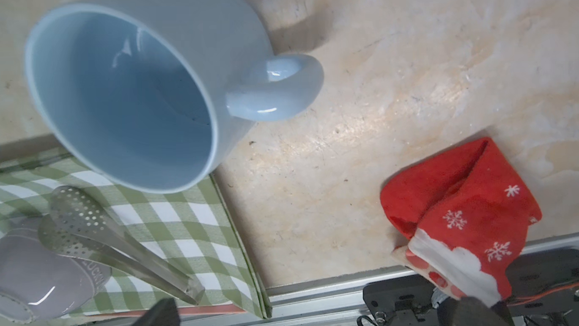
### Align with the lone red sock seen at (x=464, y=214): left or right?
right

